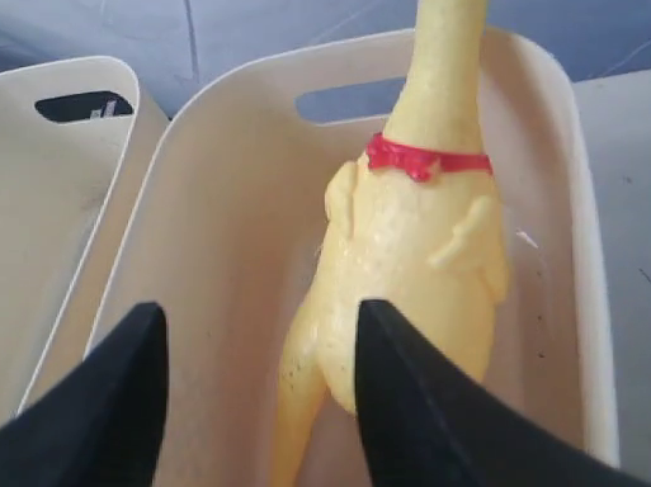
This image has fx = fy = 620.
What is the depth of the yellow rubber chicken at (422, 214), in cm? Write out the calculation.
Actual span ≈ 7.3 cm
Edges: (328, 188), (503, 236)
Apparent span = √((503 - 328)² + (236 - 188)²) = 181 px
Depth = focal length × actual span / apparent span = 620 × 7.3 / 181 = 25.0 cm
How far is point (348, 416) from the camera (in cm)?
32.3
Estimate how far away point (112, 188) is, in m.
0.298
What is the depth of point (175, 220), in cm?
30.3
